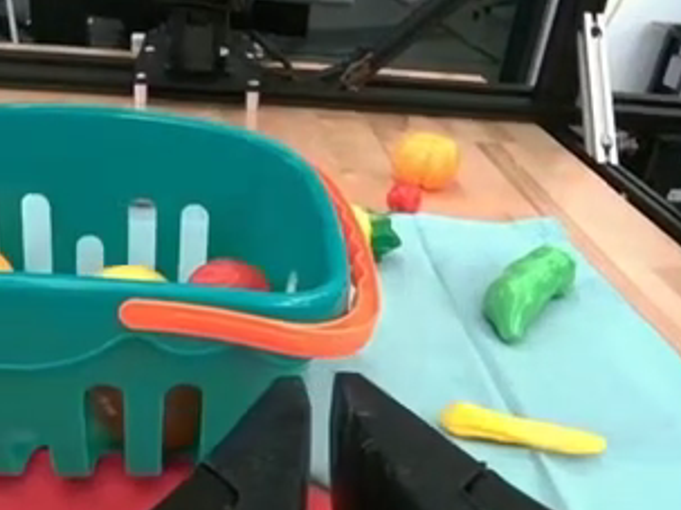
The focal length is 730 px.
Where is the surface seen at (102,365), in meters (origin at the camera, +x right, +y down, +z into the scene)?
(-0.076, 0.035, 0.224)

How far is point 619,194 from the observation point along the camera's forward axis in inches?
25.34

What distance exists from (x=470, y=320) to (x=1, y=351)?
27.2 centimetres

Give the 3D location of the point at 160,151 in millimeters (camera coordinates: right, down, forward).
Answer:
(-89, -51, 351)

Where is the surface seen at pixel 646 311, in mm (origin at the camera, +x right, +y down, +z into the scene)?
(183, 35, 463)

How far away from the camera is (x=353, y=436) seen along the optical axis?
8.3 centimetres

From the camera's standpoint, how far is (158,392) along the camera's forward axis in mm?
237

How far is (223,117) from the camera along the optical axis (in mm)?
682

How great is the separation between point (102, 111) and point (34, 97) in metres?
0.382

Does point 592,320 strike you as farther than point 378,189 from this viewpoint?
No

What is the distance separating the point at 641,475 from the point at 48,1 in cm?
96.8

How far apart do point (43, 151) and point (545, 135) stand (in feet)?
1.821

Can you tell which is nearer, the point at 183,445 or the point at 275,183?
the point at 183,445

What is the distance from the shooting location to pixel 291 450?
7.6 centimetres

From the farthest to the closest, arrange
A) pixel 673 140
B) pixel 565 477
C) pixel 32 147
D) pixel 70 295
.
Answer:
pixel 673 140, pixel 32 147, pixel 565 477, pixel 70 295

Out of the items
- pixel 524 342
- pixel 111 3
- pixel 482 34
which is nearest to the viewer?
pixel 524 342

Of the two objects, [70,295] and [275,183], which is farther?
[275,183]

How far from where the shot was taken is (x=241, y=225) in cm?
36.0

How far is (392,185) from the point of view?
1.944 ft

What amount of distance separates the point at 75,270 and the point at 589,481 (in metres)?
0.261

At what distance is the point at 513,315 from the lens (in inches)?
15.92

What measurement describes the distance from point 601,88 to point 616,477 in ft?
1.636

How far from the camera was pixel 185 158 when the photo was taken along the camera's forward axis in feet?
1.159
